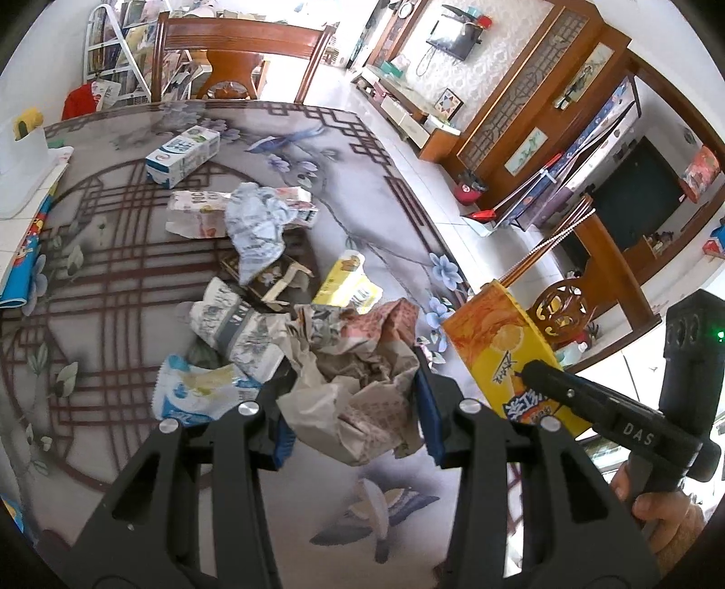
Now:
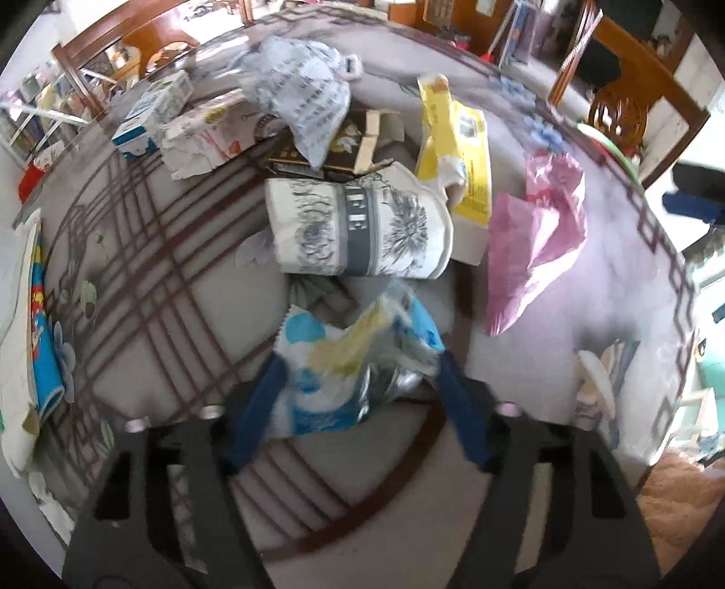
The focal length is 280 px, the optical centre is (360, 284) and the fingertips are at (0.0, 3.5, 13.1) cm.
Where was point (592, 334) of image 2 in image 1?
[383, 473]
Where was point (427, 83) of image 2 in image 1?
[343, 258]
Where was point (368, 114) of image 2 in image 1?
[291, 265]
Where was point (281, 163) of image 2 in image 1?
[227, 267]
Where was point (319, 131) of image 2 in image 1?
[252, 266]
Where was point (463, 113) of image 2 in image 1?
[362, 287]
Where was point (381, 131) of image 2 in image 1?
[294, 279]
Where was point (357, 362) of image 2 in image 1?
[213, 390]
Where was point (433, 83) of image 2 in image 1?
[347, 259]
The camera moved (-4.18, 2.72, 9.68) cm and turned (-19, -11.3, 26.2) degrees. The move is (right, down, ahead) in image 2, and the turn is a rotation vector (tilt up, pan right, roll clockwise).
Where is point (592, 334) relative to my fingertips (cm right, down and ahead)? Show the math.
Same point in image 1: (383, 473)
Lens distortion: too large to triangulate
Estimated depth ≈ 14.6 cm
Right of the camera ≈ 16.6 cm
Down from the camera ≈ 3.6 cm
From the fingertips = (right, down, depth) − fingertips = (16.6, 3.6, 14.6) − (0.0, 3.5, 13.1) = (16.6, 0.1, 1.5) cm
Would the fingertips close on that exact spot? no
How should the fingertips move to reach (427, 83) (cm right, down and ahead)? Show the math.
Same point in image 1: (343, 258)
Lens distortion: too large to triangulate
Estimated depth ≈ 15.4 cm
Right of the camera ≈ 4.7 cm
Down from the camera ≈ -14.0 cm
From the fingertips = (right, down, depth) − fingertips = (4.7, -14.0, 15.4) − (0.0, 3.5, 13.1) = (4.7, -17.5, 2.3) cm
Would the fingertips close on that exact spot? no
